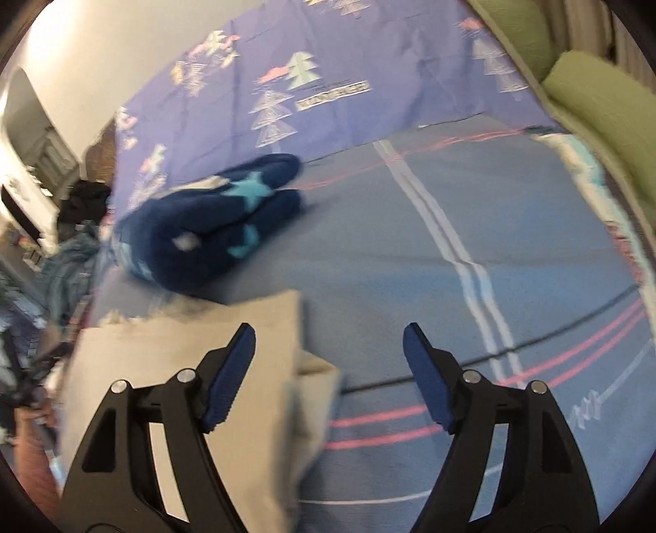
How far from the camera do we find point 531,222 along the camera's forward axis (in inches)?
6.91

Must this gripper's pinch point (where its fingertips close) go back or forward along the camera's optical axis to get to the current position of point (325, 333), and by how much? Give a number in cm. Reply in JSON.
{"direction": "forward", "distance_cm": 3.4}

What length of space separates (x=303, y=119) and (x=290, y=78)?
0.167 m

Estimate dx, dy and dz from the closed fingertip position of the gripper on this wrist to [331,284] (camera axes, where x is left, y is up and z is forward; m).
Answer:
(-0.001, 0.018, 0.058)

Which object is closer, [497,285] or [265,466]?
[265,466]

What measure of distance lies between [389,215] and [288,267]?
105 millimetres

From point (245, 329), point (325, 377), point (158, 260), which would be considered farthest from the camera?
point (158, 260)

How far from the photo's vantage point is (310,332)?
16.6 centimetres

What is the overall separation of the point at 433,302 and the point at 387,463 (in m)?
0.105

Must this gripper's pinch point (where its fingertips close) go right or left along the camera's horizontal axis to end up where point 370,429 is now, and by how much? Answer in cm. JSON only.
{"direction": "right", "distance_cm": 2.2}

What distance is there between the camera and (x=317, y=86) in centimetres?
49.9

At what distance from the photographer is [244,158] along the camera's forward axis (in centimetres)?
51.1

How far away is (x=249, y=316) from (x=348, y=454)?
0.121m

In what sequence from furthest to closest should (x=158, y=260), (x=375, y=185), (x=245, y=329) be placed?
(x=375, y=185) > (x=158, y=260) > (x=245, y=329)

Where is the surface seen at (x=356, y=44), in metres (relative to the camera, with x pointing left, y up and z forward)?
(-0.072, 0.569, 0.480)

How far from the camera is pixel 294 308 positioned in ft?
0.585

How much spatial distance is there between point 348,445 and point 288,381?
0.054 meters

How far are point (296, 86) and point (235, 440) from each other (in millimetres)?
671

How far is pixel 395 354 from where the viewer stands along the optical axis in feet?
0.461

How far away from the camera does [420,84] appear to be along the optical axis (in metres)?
0.435

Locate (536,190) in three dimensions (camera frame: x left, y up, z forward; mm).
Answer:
(-229, 77, 199)

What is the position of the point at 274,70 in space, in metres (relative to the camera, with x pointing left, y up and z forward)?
(0.151, 0.522, 0.537)

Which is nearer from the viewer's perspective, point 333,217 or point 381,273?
point 381,273

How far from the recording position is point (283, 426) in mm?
124

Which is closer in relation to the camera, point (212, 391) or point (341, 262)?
point (212, 391)

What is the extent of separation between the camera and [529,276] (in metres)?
0.147

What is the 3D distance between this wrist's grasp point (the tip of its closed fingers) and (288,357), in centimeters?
3.9
